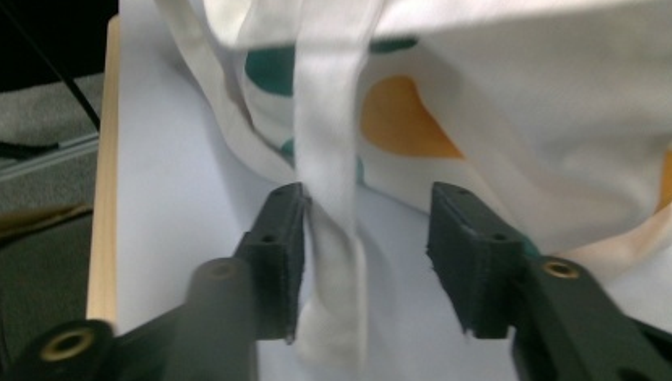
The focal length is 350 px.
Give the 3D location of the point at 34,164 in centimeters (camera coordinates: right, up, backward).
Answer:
(-102.7, 8.8, -119.1)

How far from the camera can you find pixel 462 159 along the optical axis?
0.687 feet

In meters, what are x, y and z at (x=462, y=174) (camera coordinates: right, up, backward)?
(0.073, 0.009, -0.204)

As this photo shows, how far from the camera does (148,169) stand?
9.29 inches

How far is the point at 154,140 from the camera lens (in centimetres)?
25.2

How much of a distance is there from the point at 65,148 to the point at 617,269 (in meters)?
1.511

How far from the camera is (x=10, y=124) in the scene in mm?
1334

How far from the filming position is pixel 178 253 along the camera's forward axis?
19.6 cm

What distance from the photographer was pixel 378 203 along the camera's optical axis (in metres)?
0.207

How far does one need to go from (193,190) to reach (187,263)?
0.051m

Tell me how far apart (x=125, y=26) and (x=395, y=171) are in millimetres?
327

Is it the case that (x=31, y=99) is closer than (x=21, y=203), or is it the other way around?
(x=21, y=203)

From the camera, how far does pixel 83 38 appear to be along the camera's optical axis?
120.1 cm

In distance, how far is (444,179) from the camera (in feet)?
0.668

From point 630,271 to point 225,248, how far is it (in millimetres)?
206

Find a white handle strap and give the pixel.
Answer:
(329, 208)

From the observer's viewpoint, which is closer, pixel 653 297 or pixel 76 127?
pixel 653 297

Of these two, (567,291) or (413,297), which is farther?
(413,297)
